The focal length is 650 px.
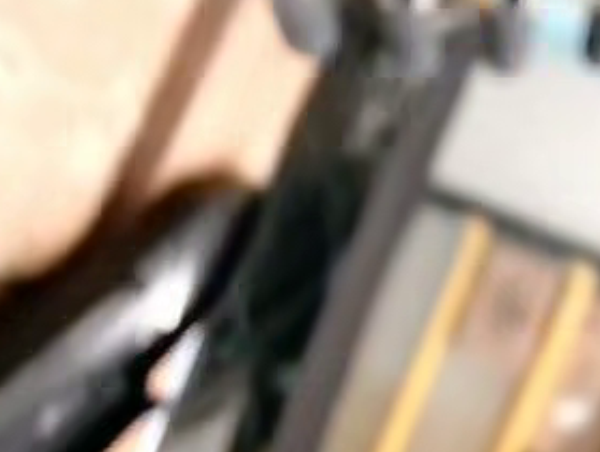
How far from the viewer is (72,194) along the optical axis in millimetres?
384

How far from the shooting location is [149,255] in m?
0.429

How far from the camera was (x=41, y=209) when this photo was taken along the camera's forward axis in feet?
1.208

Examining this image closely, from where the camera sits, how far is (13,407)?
0.368 meters

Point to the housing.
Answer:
[46, 418]
